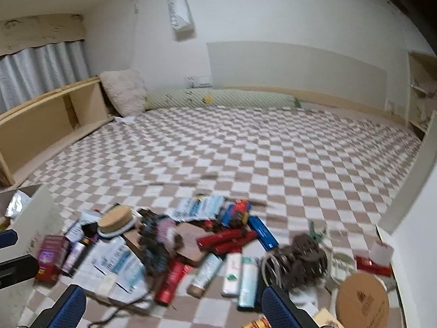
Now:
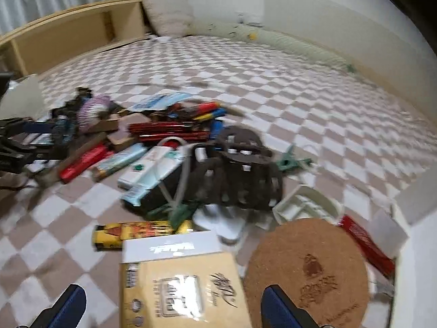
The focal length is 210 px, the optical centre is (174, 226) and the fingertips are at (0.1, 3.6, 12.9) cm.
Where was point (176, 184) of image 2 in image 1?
[269, 283]
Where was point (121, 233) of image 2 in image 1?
[259, 327]
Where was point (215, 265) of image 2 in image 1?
[324, 318]
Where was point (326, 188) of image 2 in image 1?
[338, 243]
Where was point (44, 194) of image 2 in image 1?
[150, 321]
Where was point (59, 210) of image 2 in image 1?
out of view
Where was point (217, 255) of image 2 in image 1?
[320, 313]
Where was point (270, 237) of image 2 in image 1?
[339, 294]
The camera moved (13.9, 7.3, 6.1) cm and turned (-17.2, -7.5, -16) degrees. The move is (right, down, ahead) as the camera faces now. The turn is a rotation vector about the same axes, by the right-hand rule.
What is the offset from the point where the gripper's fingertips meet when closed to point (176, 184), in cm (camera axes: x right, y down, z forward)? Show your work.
Match in image 1: (269, 283)
Lens distortion: too large to triangulate
Estimated depth ≈ 17.8 cm
Right of the camera = (x - centre x) · depth / focal length = (176 - 174) · 17.8 / 210 = 0.2 cm
Down from the camera = (y - centre y) · depth / focal length = (184 - 226) · 17.8 / 210 = -3.6 cm
From the fingertips = (right, down, depth) - fingertips = (0.2, -3.6, 17.8) - (0.1, 3.6, 12.9) = (0.1, -7.2, 4.9) cm
If I closed now, would that point be between the fingertips? no
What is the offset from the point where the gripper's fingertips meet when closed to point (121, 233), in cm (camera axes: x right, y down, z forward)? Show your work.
Match in image 1: (259, 327)
Lens distortion: too large to triangulate
Estimated depth ≈ 16.0 cm
Right of the camera ≈ -4.2 cm
Down from the camera ≈ 0.5 cm
From the fingertips = (right, down, depth) - fingertips = (-4.2, 0.5, 16.0) - (0.1, 3.6, 12.9) = (-4.3, -3.1, 3.1) cm
If I closed now, would that point be between the fingertips? no
